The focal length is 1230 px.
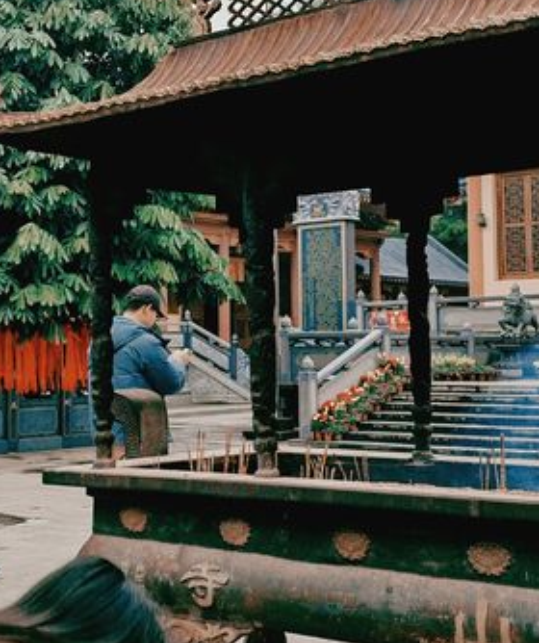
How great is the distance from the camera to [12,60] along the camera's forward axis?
1610cm

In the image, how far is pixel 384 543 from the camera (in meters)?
5.03

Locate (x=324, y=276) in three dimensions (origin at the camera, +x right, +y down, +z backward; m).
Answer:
(0.95, -0.80, -21.54)

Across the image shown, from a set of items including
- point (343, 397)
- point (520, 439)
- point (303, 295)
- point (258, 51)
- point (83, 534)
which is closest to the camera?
point (258, 51)

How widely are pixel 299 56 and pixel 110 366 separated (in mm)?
2038

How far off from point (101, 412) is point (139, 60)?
11086 millimetres

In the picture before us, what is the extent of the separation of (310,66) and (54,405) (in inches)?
525

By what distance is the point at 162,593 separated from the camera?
18.6 ft

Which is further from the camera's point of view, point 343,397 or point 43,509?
point 343,397

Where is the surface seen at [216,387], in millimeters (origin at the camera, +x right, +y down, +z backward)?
(-1201, 1473, -28129)

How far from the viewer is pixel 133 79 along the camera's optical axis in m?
17.1

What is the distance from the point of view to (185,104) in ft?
19.2

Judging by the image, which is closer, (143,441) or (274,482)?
(274,482)

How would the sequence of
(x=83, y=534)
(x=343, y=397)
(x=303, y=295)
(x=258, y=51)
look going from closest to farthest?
(x=258, y=51) < (x=83, y=534) < (x=343, y=397) < (x=303, y=295)

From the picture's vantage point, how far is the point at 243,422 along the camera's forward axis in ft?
73.6

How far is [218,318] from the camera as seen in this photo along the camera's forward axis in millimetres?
36577

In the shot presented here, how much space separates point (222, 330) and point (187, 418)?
36.0 ft

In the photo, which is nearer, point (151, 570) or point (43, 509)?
point (151, 570)

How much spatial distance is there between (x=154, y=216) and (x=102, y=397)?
9982 mm

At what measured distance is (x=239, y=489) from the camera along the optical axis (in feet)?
17.7

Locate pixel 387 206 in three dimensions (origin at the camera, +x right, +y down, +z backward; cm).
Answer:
(72, -69, -743)

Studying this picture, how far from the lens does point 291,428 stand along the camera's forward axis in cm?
1723

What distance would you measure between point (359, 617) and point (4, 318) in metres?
11.5
